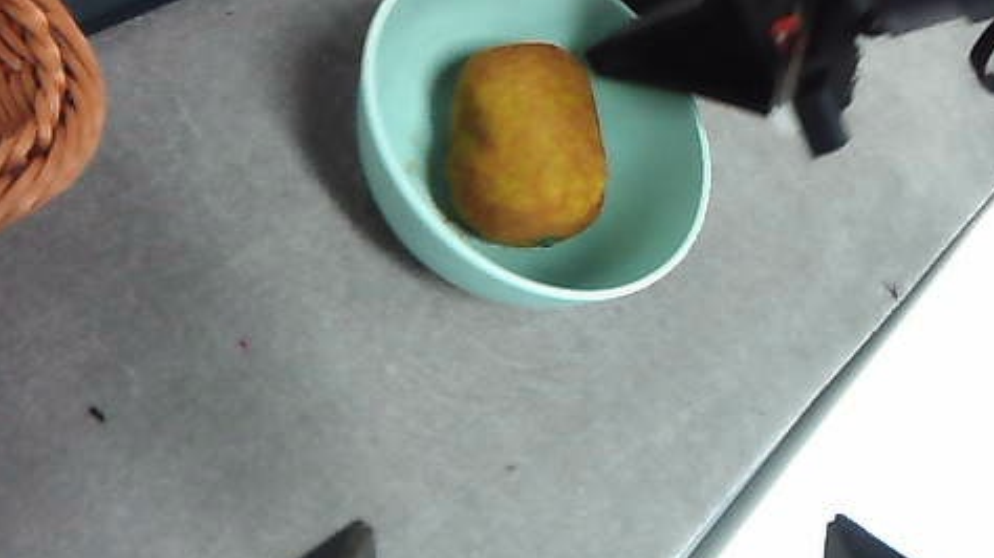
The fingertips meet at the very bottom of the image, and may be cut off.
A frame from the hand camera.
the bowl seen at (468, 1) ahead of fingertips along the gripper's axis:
9.2 inches.
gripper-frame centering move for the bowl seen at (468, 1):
Left by 1.8 inches and up by 2.3 inches.
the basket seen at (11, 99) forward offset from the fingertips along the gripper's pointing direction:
4.9 inches.
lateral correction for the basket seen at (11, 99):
Left by 5.5 inches.
